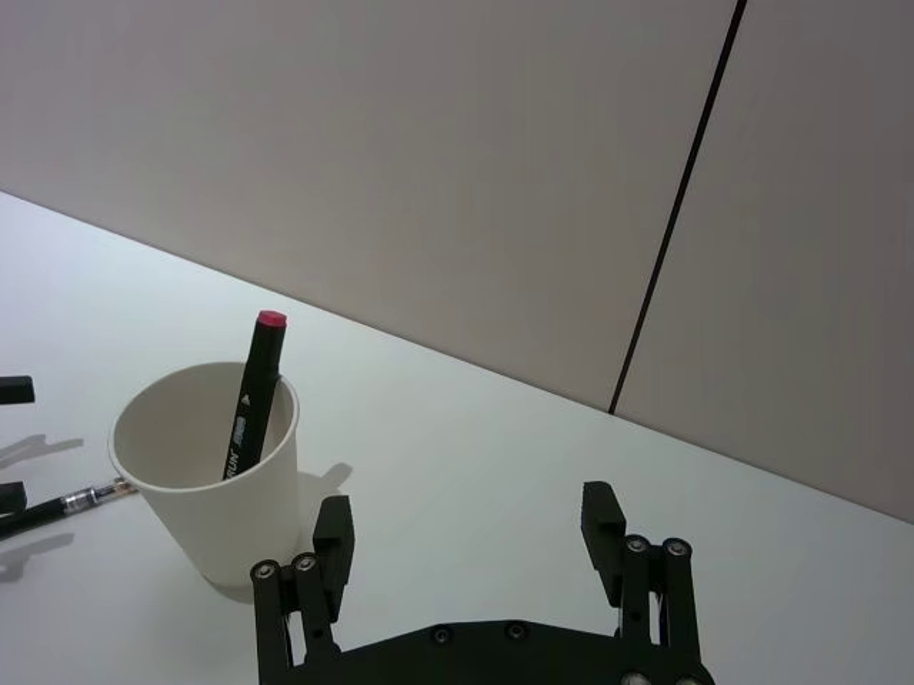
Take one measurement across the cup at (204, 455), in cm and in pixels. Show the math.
Real size ≈ 12.5 cm
Endpoints: (202, 366), (207, 578)
Apparent size = √((207 − 202)² + (578 − 366)²) = 212 px
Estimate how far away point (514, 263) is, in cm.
41.1
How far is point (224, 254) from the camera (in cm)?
57.5
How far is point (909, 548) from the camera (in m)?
0.37
